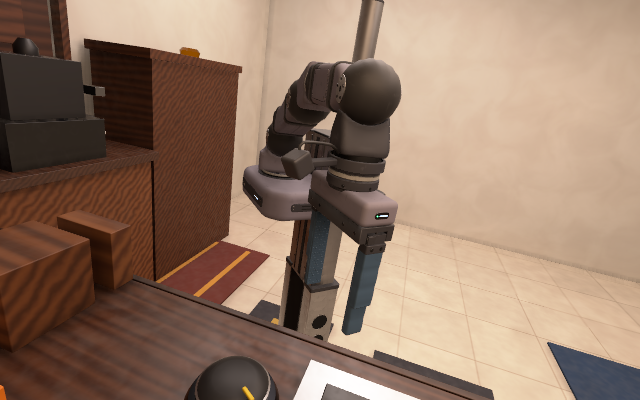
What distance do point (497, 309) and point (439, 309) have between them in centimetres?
49.2

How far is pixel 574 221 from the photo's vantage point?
329.7cm

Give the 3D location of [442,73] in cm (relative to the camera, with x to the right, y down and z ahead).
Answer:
(123.4, -127.5, 328.4)

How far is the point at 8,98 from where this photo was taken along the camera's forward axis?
1212 millimetres

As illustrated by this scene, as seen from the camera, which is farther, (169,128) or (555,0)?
(555,0)

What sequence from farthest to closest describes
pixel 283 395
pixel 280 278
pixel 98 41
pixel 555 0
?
1. pixel 555 0
2. pixel 280 278
3. pixel 98 41
4. pixel 283 395

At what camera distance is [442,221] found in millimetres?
3686

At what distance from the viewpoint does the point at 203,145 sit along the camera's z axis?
2.285 meters

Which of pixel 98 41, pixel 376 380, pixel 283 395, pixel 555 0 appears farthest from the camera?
pixel 555 0

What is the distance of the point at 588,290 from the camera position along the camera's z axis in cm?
296.9

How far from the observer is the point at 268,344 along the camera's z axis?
0.601 metres

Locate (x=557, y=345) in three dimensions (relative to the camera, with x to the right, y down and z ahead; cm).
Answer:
(155.7, 95.4, 213.7)

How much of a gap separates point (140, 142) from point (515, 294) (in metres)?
2.998

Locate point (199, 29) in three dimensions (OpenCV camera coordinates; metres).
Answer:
(-0.979, -1.385, 2.649)

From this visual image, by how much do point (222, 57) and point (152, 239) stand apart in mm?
1869

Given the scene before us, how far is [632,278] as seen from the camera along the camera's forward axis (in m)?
3.284

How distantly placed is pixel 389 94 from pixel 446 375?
1.879 m

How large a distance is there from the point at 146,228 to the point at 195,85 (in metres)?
0.934

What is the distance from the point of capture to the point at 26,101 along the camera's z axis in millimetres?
1269

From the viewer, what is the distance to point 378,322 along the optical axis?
6.939 ft

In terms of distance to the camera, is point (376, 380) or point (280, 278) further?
point (280, 278)

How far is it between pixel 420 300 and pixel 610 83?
2622 mm

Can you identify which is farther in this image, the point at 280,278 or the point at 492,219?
the point at 492,219
